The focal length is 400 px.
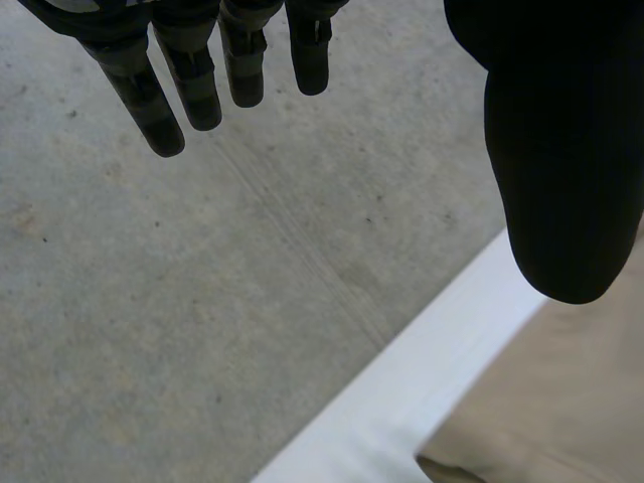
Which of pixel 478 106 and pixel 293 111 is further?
pixel 478 106

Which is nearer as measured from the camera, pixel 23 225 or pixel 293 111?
pixel 23 225

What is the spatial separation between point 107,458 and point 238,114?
17.80 inches

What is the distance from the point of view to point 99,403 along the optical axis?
1.451 ft

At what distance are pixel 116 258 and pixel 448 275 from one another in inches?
18.06

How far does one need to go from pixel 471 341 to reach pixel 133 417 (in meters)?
0.384

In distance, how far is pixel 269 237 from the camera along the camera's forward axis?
1.744 feet

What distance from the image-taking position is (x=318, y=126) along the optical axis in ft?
1.909

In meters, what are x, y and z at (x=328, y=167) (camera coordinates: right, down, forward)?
(0.008, -0.112, 0.575)

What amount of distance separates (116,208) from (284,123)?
0.252 metres

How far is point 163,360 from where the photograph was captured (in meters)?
0.469

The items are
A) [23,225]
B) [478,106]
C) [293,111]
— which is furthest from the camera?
[478,106]

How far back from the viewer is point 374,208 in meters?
0.585

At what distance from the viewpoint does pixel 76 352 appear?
0.444 meters

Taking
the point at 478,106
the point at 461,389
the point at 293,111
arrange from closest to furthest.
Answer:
the point at 461,389 → the point at 293,111 → the point at 478,106

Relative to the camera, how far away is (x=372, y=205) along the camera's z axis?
0.585 m

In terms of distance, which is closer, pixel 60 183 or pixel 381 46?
pixel 60 183

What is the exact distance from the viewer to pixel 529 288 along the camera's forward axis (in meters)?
0.407

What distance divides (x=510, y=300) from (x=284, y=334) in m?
0.274

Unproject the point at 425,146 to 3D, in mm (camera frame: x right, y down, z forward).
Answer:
(163, -157, 630)

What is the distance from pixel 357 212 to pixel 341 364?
0.214 m

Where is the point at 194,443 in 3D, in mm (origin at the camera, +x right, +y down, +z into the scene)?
(-151, 234, 463)

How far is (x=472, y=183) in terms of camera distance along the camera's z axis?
64.4cm
